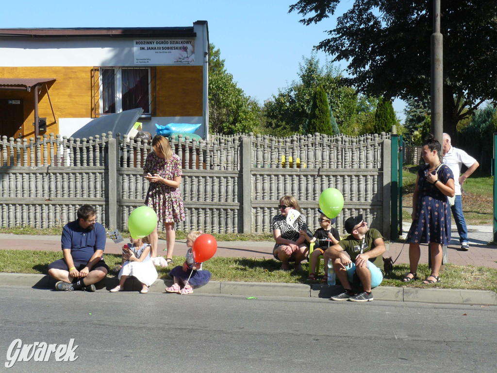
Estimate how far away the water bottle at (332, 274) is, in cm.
673.4
